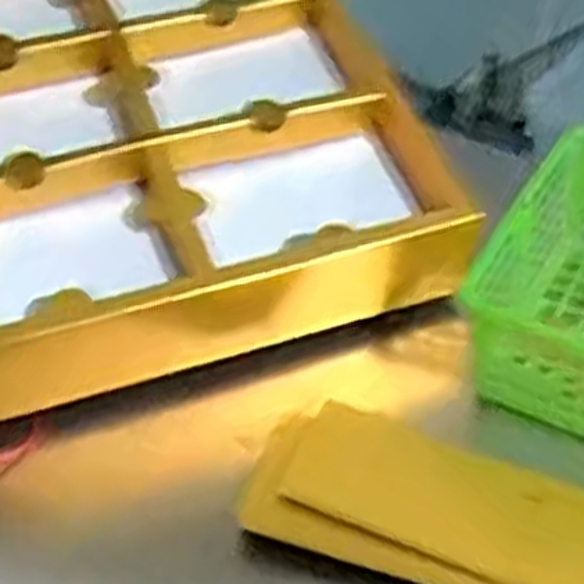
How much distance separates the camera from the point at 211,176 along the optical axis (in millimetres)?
811

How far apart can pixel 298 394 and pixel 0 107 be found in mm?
333

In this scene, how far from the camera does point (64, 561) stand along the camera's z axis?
71.9 centimetres

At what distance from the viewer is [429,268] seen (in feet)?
2.721

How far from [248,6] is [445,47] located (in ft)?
3.683

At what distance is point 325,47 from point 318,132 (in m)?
0.126

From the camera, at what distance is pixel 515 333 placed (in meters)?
0.679

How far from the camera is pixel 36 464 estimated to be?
29.42 inches

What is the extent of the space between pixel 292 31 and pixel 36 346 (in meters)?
0.345

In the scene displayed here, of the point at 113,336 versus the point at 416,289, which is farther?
the point at 416,289

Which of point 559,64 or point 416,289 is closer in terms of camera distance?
point 416,289

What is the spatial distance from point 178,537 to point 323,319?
0.641 ft

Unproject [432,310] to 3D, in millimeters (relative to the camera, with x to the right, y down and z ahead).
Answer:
(103, 13, 817)

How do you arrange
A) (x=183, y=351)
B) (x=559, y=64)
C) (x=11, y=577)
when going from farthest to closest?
1. (x=559, y=64)
2. (x=183, y=351)
3. (x=11, y=577)

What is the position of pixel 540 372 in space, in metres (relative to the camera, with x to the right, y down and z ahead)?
(0.159, 0.052, 0.707)

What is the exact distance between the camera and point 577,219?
83.5cm

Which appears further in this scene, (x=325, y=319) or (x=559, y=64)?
(x=559, y=64)

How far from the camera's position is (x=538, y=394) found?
719mm

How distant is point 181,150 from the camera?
80.0cm

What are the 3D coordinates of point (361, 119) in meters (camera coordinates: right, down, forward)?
(0.051, -0.127, 0.824)

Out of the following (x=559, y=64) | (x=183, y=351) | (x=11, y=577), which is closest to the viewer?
(x=11, y=577)

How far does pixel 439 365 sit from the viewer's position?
835mm

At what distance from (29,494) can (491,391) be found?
31.6 cm
